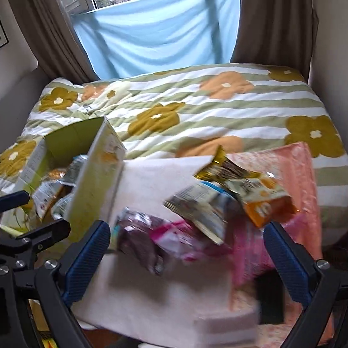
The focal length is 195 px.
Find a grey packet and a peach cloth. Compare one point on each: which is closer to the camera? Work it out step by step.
Grey packet: at (204, 210), depth ≈ 28.1 cm
Peach cloth: at (302, 175), depth ≈ 34.4 cm
Compare the depths: 28.1 < 34.4
Closer: grey packet
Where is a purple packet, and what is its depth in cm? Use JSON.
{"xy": [140, 238], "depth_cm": 28.3}
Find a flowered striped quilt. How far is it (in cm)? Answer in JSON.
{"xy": [201, 112], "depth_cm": 86.3}
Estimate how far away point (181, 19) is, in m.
1.111
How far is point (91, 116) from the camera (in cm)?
106.5
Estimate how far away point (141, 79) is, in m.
1.156
